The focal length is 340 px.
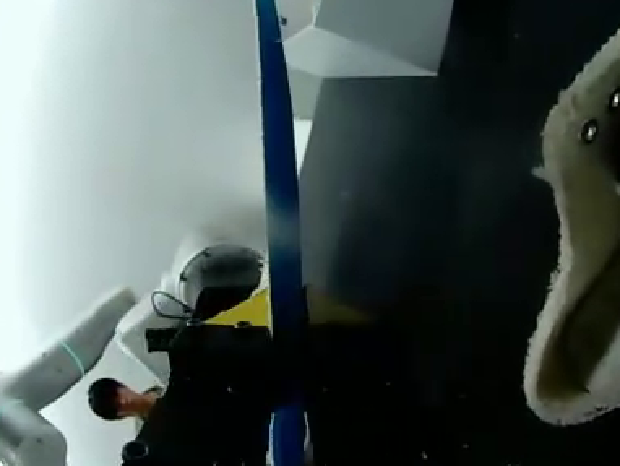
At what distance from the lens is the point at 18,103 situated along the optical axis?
1.100 metres

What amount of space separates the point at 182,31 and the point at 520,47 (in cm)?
144.5

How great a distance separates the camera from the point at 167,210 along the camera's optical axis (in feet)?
4.851

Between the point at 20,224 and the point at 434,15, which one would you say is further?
the point at 20,224

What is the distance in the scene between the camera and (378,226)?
392 millimetres

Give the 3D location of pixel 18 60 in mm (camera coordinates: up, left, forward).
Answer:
(734, 1390, 1027)

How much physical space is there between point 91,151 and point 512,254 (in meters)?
1.607

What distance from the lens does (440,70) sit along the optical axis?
11.96 inches

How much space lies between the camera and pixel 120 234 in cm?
145.2

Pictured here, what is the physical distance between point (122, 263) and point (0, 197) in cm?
75.7

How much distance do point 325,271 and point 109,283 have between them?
1429 millimetres

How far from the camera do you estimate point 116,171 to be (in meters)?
1.357

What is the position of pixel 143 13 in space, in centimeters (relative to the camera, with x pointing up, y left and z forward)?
(93.3, 73.6, 114.6)

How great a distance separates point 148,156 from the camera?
1.376 meters

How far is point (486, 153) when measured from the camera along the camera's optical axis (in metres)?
0.244

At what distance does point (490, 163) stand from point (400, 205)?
12.9cm

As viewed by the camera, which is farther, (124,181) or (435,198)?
(124,181)

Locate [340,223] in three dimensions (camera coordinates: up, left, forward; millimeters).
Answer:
(14, -43, 493)

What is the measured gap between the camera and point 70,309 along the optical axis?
1476 mm

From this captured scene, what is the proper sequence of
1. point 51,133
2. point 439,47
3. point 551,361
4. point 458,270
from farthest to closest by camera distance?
1. point 51,133
2. point 439,47
3. point 458,270
4. point 551,361

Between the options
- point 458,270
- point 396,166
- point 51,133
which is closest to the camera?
point 458,270

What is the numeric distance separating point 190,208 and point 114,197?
37.1 cm

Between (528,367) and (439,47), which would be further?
(439,47)
